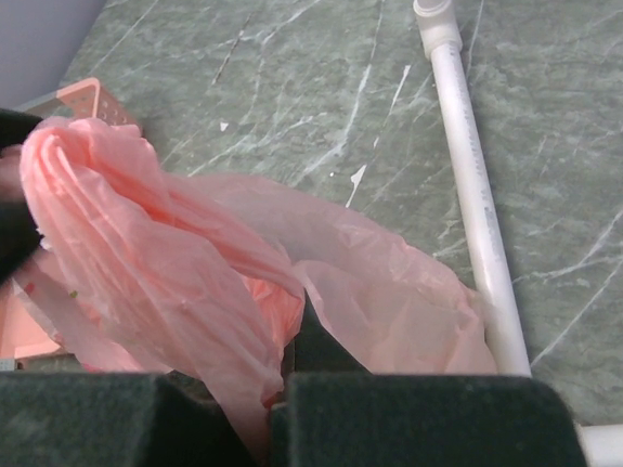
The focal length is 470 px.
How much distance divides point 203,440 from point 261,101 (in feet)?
1.639

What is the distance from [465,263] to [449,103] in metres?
0.136

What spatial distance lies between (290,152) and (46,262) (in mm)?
310

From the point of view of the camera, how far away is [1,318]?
54.7 centimetres

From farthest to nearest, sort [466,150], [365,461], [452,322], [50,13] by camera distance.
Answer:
[50,13]
[466,150]
[452,322]
[365,461]

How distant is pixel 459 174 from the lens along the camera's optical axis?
37.8 cm

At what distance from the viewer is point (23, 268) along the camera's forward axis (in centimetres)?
19.6

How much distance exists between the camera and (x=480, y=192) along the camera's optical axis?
369 mm

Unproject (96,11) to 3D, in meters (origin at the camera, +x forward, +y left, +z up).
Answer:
(0.727, 0.336, 0.348)

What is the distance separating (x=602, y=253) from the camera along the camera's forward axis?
1.130 feet

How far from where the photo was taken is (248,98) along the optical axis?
0.525 m

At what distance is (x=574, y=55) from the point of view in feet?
1.310

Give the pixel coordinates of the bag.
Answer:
(163, 270)

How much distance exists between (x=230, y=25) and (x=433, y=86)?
10.96 inches

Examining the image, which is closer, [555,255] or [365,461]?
[365,461]

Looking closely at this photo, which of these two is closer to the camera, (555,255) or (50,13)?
(555,255)

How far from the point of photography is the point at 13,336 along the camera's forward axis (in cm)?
53.7

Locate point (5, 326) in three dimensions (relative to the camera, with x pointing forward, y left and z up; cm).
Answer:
(54.9, 36.3, -11.1)
